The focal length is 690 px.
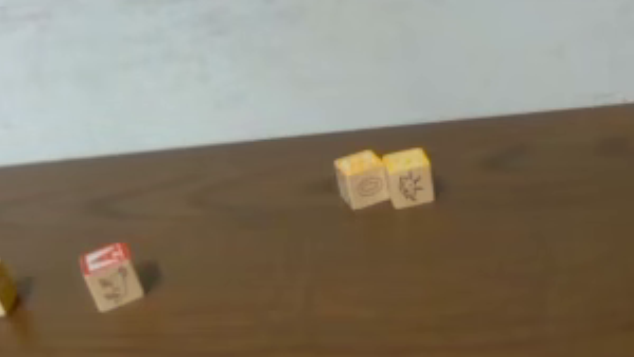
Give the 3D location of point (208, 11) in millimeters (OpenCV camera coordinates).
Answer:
(-88, -138, 590)

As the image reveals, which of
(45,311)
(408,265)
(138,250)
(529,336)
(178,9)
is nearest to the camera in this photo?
(529,336)

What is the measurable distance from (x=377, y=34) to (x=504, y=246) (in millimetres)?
228

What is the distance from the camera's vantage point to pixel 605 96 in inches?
21.67

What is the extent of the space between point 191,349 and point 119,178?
0.273m

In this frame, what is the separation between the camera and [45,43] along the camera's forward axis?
63.5cm

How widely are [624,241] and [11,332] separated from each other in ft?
1.269

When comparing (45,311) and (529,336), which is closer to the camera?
(529,336)

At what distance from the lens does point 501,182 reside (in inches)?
19.10

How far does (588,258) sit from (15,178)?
0.530 metres

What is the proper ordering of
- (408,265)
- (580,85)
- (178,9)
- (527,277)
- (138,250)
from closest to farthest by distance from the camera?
(527,277)
(408,265)
(138,250)
(580,85)
(178,9)

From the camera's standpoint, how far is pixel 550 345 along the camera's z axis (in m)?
0.335

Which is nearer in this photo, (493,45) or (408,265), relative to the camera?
(408,265)

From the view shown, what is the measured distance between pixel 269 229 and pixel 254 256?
0.117 feet

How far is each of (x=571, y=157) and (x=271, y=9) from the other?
0.269 m

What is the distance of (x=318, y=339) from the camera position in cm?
38.0

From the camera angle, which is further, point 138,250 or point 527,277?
point 138,250

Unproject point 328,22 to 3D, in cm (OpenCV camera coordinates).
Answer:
(1.1, -12.8, 57.2)

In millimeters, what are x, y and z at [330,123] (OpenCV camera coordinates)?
(14, -48, 612)

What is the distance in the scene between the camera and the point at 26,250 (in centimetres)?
54.6

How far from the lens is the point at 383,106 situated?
59.6 centimetres

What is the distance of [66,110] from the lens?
2.176 feet

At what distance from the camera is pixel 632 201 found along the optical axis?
43.1cm
